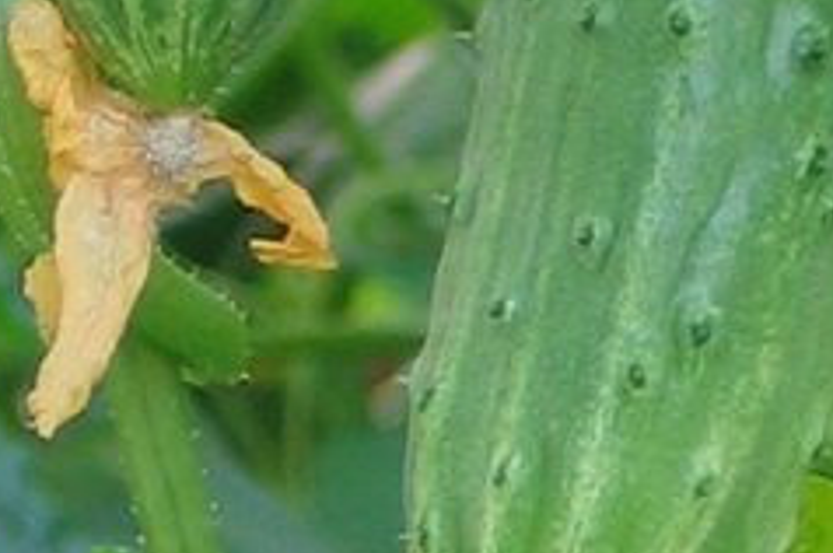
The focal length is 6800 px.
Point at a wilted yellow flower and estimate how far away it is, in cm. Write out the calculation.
Position in the image: (124, 204)
Edge pixels: (54, 1), (71, 421)
Size in pixels = √((71 − 54)² + (421 − 1)²) = 420 px
Real size ≈ 3.3 cm
Depth = focal length × real size / size in pixels = 6800 × 3.3 / 420 = 53.4 cm
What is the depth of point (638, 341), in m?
0.50
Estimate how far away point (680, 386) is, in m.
0.50
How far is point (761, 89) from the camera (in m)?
0.51
